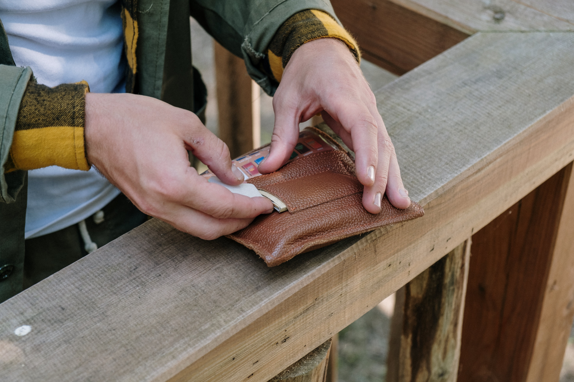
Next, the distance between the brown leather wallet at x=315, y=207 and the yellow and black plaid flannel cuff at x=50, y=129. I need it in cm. roughly 21.9 cm
